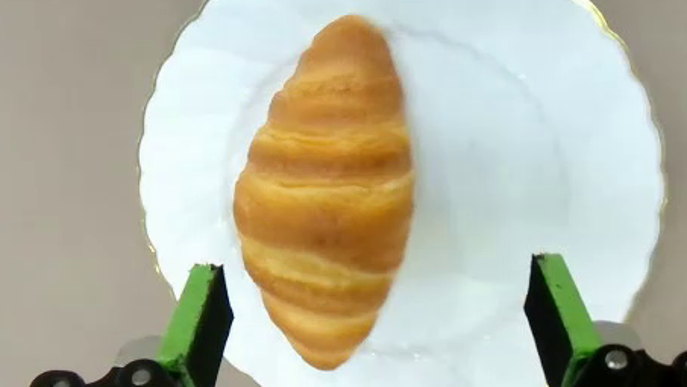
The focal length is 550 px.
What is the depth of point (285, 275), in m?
0.194
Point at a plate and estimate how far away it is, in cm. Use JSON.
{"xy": [537, 141], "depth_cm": 20.4}
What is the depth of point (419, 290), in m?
0.228
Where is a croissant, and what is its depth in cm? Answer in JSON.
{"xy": [325, 187], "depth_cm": 18.8}
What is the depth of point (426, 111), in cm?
21.1
